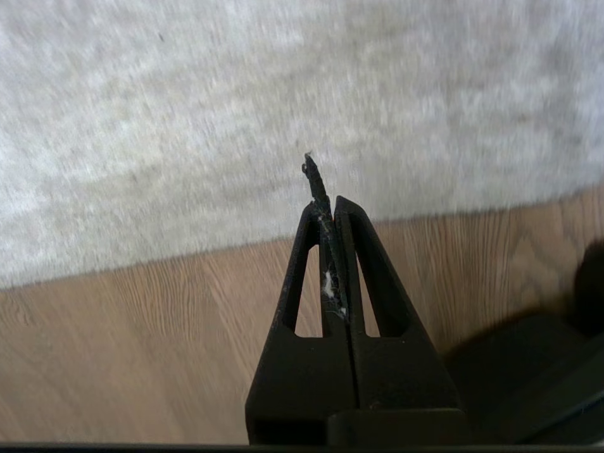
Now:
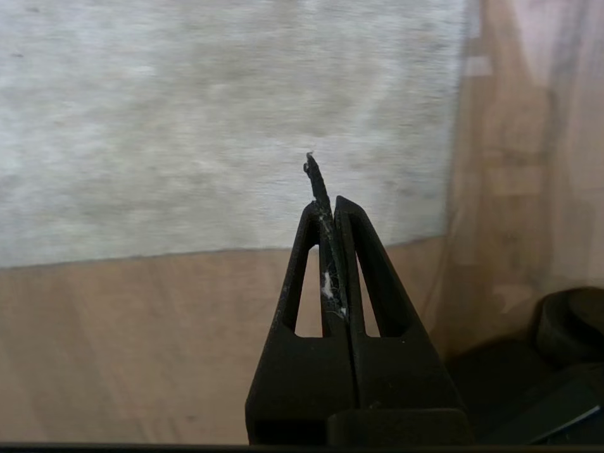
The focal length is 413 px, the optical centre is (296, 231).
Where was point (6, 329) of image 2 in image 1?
[142, 326]
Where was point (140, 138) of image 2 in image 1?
[291, 111]
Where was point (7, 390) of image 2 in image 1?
[141, 386]
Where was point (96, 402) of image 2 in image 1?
[231, 390]
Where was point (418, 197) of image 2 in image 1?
[586, 144]
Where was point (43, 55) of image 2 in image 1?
[191, 32]
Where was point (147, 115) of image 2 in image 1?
[299, 85]
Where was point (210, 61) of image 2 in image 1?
[368, 19]
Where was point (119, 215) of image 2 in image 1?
[265, 195]
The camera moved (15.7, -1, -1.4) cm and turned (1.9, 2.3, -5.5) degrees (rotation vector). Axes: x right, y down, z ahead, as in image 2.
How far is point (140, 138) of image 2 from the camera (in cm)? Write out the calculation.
Match in image 1: (291, 111)
Lens distortion: small
With the camera's turn undone = (291, 111) rotated by (-1.9, -2.3, 5.5) degrees = (285, 125)
Parallax in x = 285 − 140 = 145 px
Pixels from centre = 285 − 296 = -11 px
Depth = (focal length × move right − pixels from centre × move ahead) ÷ parallax = (413 × 15.7 − (-11) × (-1.4)) ÷ 145 = (6484.1 − 15.4) ÷ 145 = 6468.7 ÷ 145 = 44.6 cm
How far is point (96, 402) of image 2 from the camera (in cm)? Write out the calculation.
Match in image 1: (231, 390)
Lens distortion: small
With the camera's turn undone = (231, 390) rotated by (-1.9, -2.3, 5.5) degrees = (197, 399)
Parallax in x = 197 − 96 = 101 px
Pixels from centre = 197 − 296 = -99 px
Depth = (focal length × move right − pixels from centre × move ahead) ÷ parallax = (413 × 15.7 − (-99) × (-1.4)) ÷ 101 = (6484.1 − 138.6) ÷ 101 = 6345.5 ÷ 101 = 62.8 cm
